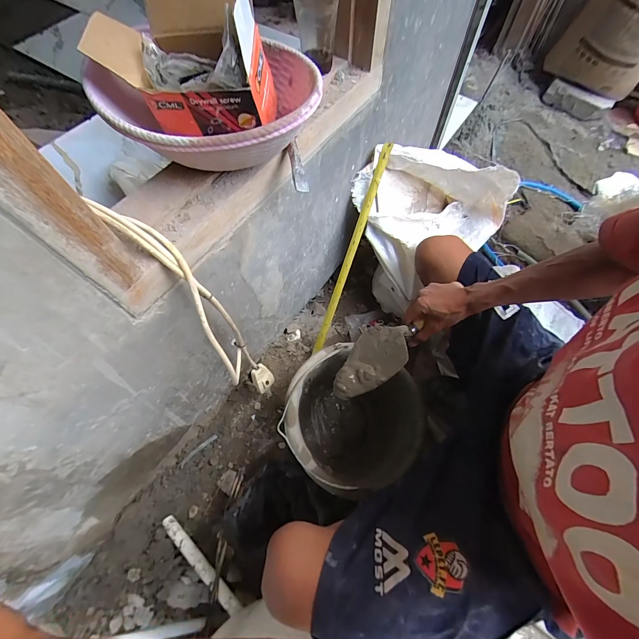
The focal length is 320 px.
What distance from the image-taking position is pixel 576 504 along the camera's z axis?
0.224m

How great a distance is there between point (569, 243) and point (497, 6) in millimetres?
940

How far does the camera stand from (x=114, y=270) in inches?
11.85

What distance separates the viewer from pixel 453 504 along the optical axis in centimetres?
40.0

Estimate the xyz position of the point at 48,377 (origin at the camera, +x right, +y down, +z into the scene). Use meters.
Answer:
(-0.257, 0.055, 0.299)

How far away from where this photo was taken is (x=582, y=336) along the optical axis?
1.088ft

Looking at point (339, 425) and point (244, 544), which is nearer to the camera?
point (244, 544)

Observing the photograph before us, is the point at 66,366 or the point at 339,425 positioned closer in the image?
the point at 66,366

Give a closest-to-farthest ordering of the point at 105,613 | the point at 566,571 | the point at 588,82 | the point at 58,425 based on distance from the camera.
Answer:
the point at 566,571 → the point at 58,425 → the point at 105,613 → the point at 588,82

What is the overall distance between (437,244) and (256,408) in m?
0.506

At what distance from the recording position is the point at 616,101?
1231 millimetres

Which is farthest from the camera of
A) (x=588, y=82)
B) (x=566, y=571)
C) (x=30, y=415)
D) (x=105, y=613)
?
(x=588, y=82)

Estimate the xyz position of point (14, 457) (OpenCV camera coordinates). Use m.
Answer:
(-0.306, 0.138, 0.317)

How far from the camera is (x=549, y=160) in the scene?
3.929 feet

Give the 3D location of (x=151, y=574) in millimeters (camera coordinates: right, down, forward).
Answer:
(-297, 451, 559)

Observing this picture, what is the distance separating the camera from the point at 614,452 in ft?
0.680

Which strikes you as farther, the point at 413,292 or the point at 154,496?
the point at 413,292

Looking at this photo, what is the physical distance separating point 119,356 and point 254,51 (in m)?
0.350

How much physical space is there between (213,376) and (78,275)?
1.094 ft

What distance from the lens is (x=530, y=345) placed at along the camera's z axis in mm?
528

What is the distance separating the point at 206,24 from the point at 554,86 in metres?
1.537

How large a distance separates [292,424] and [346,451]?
202mm

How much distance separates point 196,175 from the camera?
376 mm
